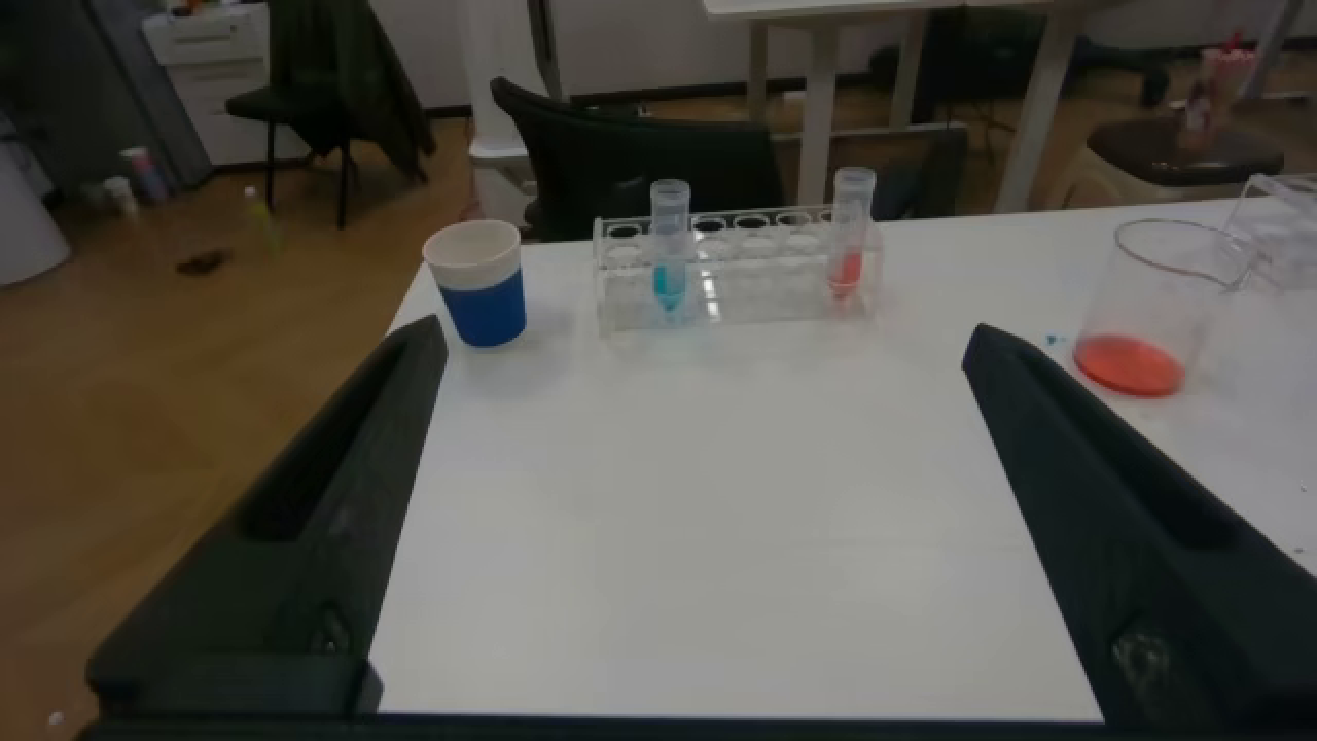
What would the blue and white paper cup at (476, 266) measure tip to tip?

Judging from the image, the blue and white paper cup at (476, 266) is about 102 mm long.

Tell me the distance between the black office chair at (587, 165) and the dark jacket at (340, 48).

Straight-line distance, the black office chair at (587, 165) to the dark jacket at (340, 48): 1852 mm.

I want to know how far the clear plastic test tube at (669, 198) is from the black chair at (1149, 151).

A straight line from the clear plastic test tube at (669, 198) to the black chair at (1149, 151) would be 1372 mm long.

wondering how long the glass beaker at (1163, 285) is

In the real world, the longest dimension of the glass beaker at (1163, 285) is about 123 mm.

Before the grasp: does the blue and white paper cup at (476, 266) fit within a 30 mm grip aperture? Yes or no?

no

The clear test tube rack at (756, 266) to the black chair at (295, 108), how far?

The Euclidean distance from the clear test tube rack at (756, 266) to the black chair at (295, 108) measures 2196 mm.

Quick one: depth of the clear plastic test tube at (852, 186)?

From the viewpoint of this photo, the clear plastic test tube at (852, 186) is 507 mm away.

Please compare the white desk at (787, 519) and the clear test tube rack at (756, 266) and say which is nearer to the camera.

In the comparison between the white desk at (787, 519) and the clear test tube rack at (756, 266), the closer to the camera is the white desk.

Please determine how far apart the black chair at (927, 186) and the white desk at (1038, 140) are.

The direct distance between the black chair at (927, 186) and the white desk at (1038, 140) works out to 1239 mm.

